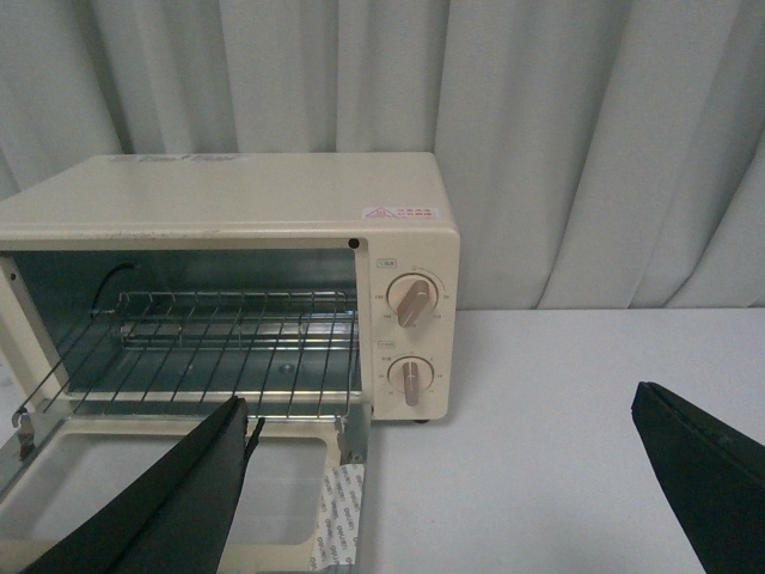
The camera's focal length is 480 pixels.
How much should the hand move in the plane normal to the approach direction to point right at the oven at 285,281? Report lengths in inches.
left by 4.6 inches; down by 7.1 inches
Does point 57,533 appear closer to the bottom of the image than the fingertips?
yes
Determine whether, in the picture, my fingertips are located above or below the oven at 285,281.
below
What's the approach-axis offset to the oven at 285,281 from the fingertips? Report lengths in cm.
38.2 centimeters
